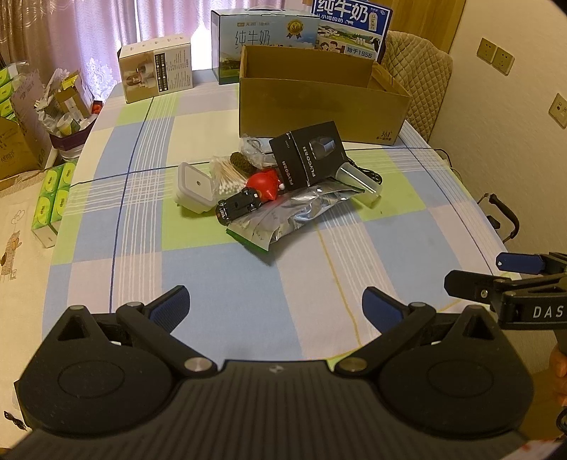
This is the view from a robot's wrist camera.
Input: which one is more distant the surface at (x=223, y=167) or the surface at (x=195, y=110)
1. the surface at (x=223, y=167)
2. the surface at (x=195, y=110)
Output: 2
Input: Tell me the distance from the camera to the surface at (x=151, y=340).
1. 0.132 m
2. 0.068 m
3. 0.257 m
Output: 2
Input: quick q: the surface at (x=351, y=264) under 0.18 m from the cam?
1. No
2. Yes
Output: 1
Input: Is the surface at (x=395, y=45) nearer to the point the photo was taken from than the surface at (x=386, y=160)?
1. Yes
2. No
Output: 2
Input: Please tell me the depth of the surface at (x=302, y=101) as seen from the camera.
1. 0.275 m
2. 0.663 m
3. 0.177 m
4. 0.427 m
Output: 4
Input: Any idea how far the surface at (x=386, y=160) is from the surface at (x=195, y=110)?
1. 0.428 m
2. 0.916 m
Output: 1
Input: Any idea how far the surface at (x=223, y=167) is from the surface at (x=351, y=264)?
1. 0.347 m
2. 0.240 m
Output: 2
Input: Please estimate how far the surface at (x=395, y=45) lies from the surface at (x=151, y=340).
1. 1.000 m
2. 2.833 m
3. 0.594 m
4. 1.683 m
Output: 1
